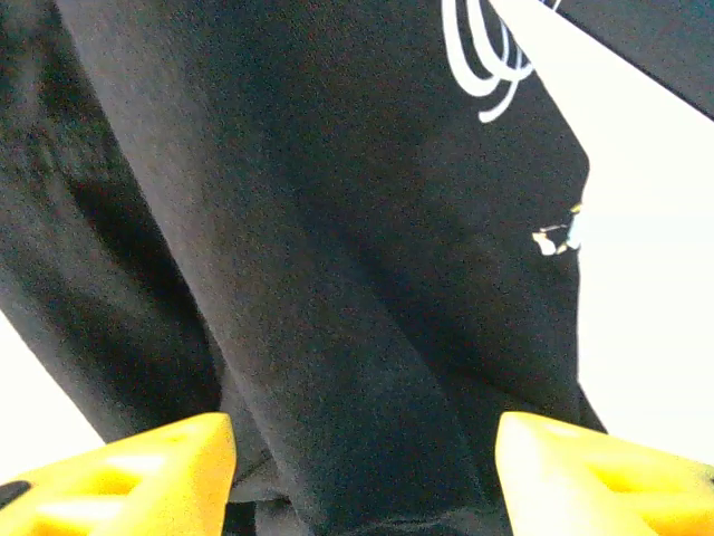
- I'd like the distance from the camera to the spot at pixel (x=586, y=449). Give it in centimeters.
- about 7.2 cm
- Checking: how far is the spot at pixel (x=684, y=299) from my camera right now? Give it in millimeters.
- about 359 mm
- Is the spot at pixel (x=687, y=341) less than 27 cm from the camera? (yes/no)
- no
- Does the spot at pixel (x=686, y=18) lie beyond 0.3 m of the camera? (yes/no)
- yes
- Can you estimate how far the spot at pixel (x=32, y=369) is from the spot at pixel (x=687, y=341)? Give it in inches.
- about 19.2 in
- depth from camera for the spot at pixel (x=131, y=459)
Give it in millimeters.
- about 72 mm
